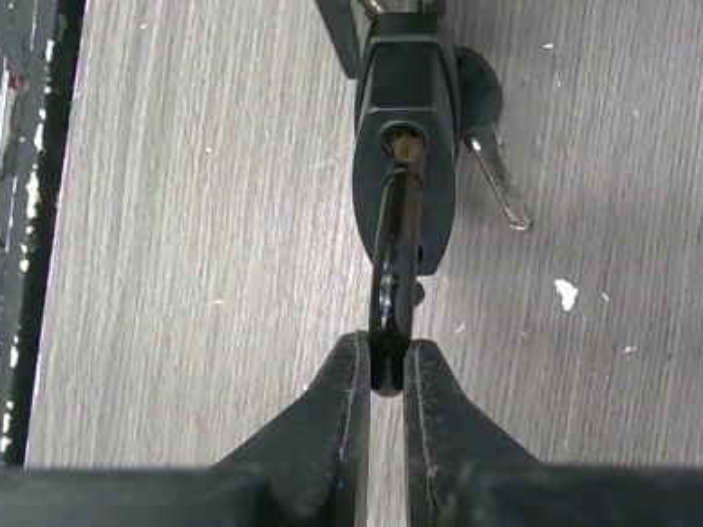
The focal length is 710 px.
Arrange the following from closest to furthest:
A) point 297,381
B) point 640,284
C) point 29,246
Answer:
point 640,284 < point 297,381 < point 29,246

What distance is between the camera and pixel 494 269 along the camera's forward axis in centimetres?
23.8

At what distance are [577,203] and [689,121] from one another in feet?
0.145

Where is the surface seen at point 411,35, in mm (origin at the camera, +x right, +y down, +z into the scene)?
(15, -58, 178)

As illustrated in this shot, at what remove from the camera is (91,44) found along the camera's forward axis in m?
0.273

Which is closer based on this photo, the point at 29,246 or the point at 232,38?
the point at 232,38

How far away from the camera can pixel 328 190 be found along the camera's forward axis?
0.252m

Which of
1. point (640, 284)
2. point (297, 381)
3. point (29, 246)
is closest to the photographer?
point (640, 284)

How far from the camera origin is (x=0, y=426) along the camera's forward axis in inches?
11.13

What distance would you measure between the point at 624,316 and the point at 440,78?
0.109 metres

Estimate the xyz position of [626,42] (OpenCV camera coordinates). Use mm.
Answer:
(90, -73, 228)

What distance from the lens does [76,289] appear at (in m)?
0.275

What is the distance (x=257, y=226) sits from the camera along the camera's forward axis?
0.847 ft

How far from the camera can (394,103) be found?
15.9 centimetres

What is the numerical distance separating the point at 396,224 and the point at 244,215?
125 millimetres

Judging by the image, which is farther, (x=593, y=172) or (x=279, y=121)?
(x=279, y=121)

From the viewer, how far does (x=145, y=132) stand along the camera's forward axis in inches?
10.55

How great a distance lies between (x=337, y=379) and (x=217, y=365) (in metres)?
0.154

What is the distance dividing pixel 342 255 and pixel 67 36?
0.452ft

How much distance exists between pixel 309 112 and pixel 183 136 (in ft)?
0.159

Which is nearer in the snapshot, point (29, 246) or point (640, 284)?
point (640, 284)

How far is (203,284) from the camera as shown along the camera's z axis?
263mm

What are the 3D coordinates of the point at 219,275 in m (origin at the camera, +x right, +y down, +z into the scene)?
(-0.047, 0.004, 0.262)
